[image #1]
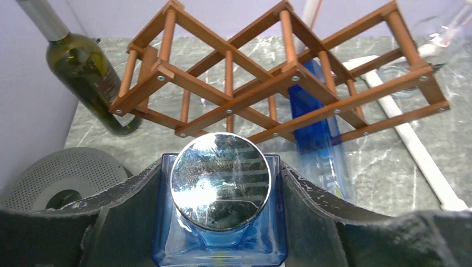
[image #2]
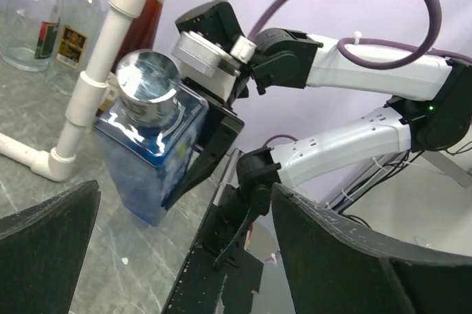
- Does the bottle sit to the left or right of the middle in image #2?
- left
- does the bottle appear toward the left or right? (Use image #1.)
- left
